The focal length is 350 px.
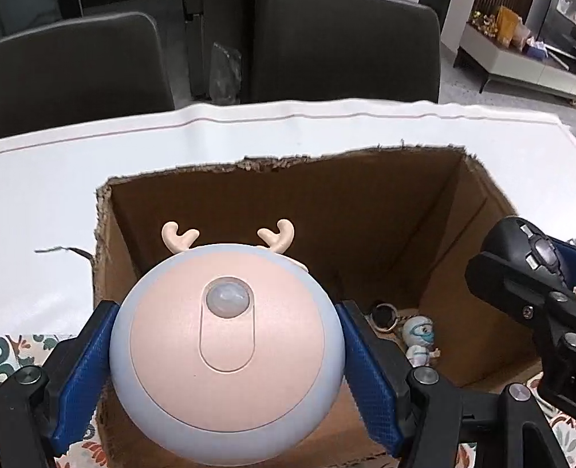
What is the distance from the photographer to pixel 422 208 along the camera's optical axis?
0.815 feet

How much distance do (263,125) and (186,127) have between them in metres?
0.097

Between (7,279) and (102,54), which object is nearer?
(7,279)

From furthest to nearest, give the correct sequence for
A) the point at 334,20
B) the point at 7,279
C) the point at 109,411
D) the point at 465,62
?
the point at 465,62
the point at 334,20
the point at 7,279
the point at 109,411

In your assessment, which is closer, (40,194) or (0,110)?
(40,194)

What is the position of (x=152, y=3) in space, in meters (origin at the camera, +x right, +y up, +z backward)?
(-1.053, 1.922, -2.300)

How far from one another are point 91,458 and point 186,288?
0.721 ft

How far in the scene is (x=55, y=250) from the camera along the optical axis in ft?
0.948

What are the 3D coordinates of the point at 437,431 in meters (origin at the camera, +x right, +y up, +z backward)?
(0.033, -0.041, -0.062)

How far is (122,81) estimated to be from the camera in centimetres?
42.4

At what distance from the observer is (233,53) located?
4.533ft

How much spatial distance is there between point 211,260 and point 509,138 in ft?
1.979

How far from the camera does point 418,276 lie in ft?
0.963

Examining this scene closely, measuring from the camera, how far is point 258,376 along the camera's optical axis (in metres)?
0.081

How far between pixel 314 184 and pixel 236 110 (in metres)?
0.290

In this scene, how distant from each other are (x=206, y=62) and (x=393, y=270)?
1431 mm

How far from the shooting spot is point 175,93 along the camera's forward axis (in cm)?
154.9

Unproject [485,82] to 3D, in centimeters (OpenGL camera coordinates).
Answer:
(146.1, 102.6, -206.9)

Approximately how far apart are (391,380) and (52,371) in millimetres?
83

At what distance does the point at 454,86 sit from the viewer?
82.61 inches

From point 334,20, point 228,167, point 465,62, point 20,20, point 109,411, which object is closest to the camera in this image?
point 109,411

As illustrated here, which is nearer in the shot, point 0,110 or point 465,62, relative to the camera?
point 0,110

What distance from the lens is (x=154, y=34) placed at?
0.401m
